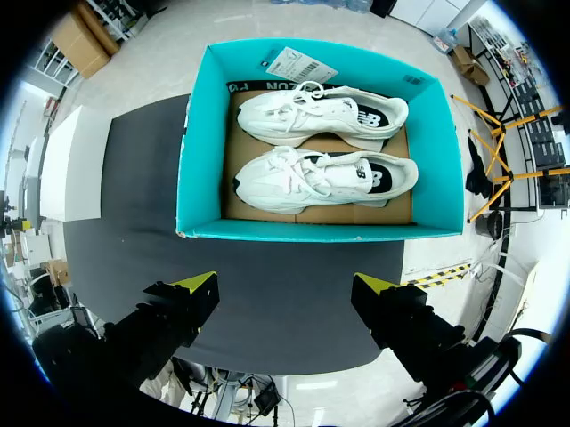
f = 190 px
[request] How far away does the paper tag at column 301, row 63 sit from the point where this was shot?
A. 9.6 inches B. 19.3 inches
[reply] A. 9.6 inches
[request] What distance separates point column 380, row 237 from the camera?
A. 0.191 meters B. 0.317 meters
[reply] A. 0.191 meters
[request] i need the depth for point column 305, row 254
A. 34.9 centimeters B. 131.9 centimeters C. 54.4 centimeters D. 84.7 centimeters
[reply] A. 34.9 centimeters
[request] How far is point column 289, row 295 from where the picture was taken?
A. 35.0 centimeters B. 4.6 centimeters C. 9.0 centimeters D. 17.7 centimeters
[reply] A. 35.0 centimeters
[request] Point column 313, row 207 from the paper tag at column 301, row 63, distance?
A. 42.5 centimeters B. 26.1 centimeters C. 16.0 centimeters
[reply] B. 26.1 centimeters
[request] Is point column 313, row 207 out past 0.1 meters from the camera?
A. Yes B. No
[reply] A. Yes
